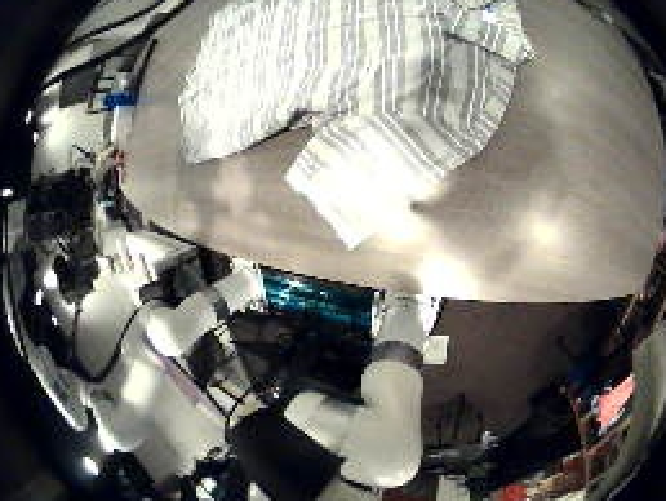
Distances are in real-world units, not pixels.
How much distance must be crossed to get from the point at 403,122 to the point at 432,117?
0.038 metres

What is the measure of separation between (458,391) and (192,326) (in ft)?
6.238

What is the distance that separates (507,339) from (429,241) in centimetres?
138.6

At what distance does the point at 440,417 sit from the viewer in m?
1.387

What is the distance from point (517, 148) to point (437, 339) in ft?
4.285

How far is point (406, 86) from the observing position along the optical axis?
18.2cm

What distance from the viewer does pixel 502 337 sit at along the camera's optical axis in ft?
3.117

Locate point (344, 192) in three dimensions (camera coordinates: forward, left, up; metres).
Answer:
(0.281, -0.016, 0.086)

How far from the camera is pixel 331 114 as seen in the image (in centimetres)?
22.7

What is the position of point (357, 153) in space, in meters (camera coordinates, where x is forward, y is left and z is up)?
(0.255, -0.032, 0.136)

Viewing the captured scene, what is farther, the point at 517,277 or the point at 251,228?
the point at 251,228

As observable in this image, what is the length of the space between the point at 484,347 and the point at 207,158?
1.711 m

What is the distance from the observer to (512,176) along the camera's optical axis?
0.179 meters

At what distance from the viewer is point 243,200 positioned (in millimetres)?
377

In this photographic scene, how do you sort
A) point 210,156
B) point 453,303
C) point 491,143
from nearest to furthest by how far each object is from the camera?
1. point 491,143
2. point 210,156
3. point 453,303

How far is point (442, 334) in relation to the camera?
113.1 centimetres

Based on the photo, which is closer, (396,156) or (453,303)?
(396,156)

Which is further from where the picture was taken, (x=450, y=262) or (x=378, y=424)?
(x=450, y=262)

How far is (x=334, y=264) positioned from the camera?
1.101 ft

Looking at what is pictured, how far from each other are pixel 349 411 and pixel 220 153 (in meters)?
0.489

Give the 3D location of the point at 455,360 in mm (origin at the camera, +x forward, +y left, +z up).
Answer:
(1147, -882, -821)

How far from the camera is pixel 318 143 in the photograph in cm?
25.0

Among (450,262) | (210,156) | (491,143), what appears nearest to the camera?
(491,143)
